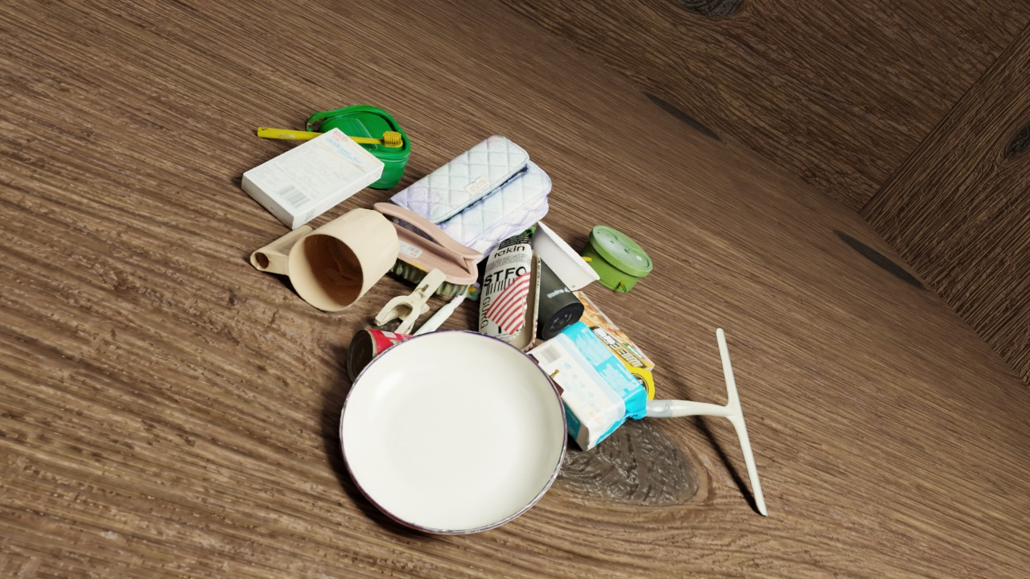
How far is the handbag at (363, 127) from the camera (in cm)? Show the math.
Edge pixels: (313, 113), (395, 186)
Real size across the line of sight ≈ 15.2 cm
Size in the image = √((395 − 313)² + (186 − 113)²) = 110 px
Focal length ≈ 740 px
Distance = focal length × real size ÷ size in the image = 740 × 15.2 ÷ 110 = 102.3 cm
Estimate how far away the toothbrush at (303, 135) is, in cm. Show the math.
Edge pixels: (257, 135), (402, 139)
Real size across the line of sight ≈ 18.9 cm
Size in the image = √((402 − 257)² + (139 − 135)²) = 145 px
Distance = focal length × real size ÷ size in the image = 740 × 18.9 ÷ 145 = 96.5 cm
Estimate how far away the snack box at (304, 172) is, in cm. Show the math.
Edge pixels: (261, 206), (370, 152)
Real size across the line of sight ≈ 14.5 cm
Size in the image = √((370 − 261)² + (206 − 152)²) = 122 px
Distance = focal length × real size ÷ size in the image = 740 × 14.5 ÷ 122 = 88.0 cm
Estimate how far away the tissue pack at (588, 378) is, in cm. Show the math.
Edge pixels: (560, 333), (617, 428)
Real size across the line of sight ≈ 12.4 cm
Size in the image = √((617 − 560)² + (428 − 333)²) = 111 px
Distance = focal length × real size ÷ size in the image = 740 × 12.4 ÷ 111 = 82.7 cm
